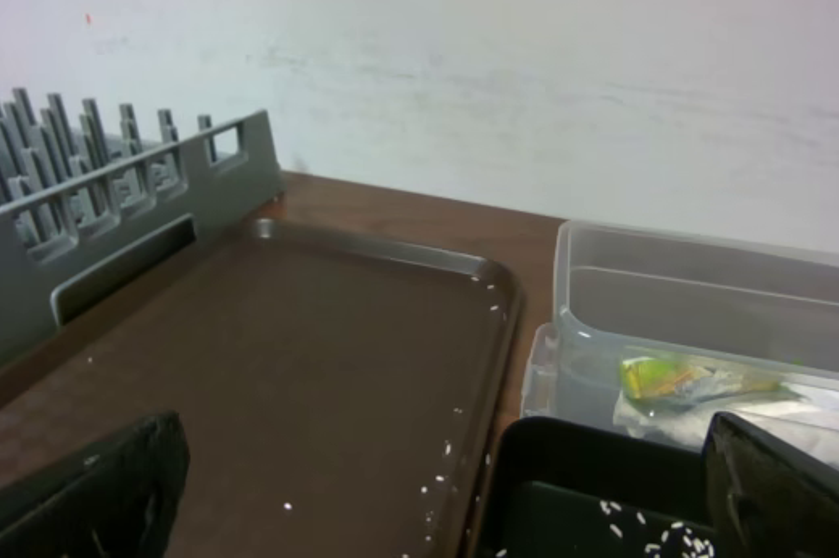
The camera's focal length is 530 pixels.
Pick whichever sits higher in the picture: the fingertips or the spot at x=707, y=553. The fingertips.
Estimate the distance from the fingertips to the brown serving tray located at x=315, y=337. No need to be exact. Approximately 0.31 meters.
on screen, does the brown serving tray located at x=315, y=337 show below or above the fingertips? Above.
